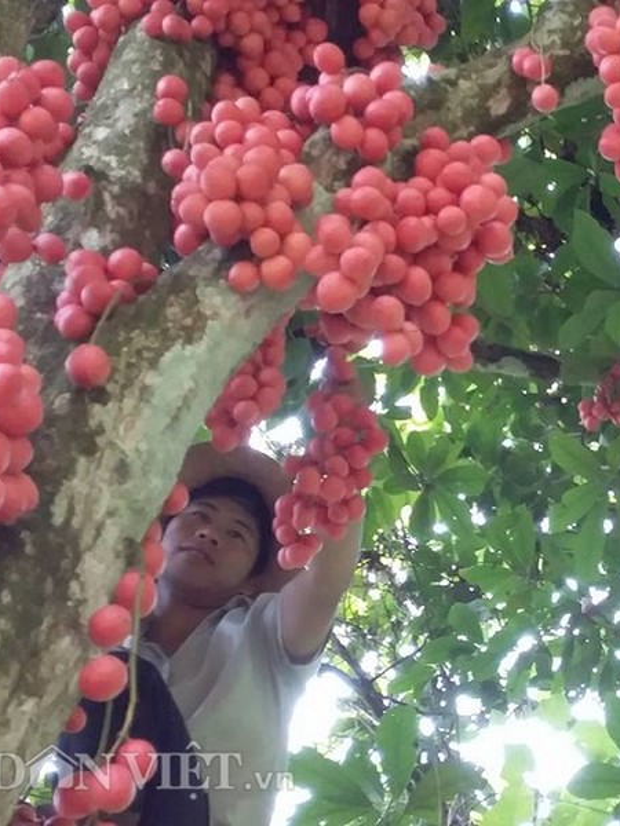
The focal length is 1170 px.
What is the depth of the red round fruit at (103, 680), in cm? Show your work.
Edge pixels: (78, 678), (128, 678)
True size ~ 4.8 cm
Size in the image = 128 - 78 = 50 px
Distance from the camera = focal length * true size / size in the image = 1170 * 4.8 / 50 = 112.3 cm
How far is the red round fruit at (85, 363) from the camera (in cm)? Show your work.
Edge pixels: (65, 366), (111, 366)
True size ~ 4.9 cm
Size in the image = 111 - 65 = 46 px
Distance from the camera = focal length * true size / size in the image = 1170 * 4.9 / 46 = 124.6 cm
